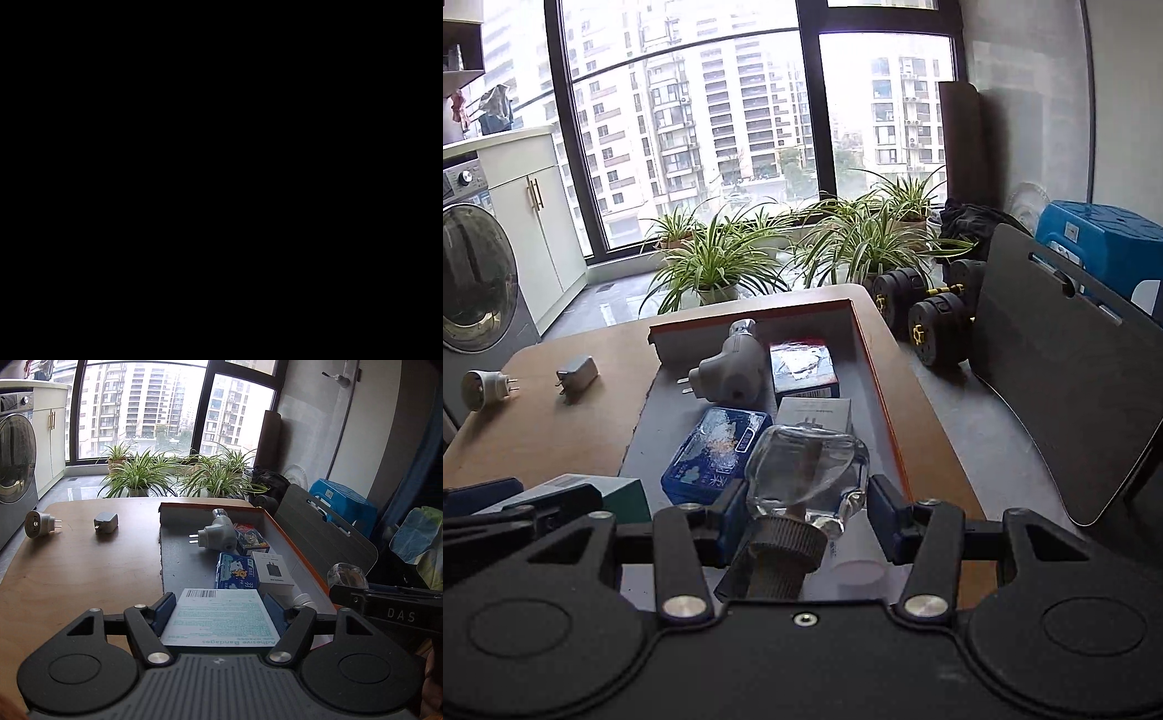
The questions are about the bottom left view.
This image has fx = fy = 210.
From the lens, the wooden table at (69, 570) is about 10.2 inches away.
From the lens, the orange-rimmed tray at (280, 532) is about 15.2 inches away.
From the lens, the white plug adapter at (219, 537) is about 13.0 inches away.
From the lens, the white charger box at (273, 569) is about 12.2 inches away.
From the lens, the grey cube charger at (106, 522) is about 13.2 inches away.
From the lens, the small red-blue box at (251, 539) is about 15.1 inches away.
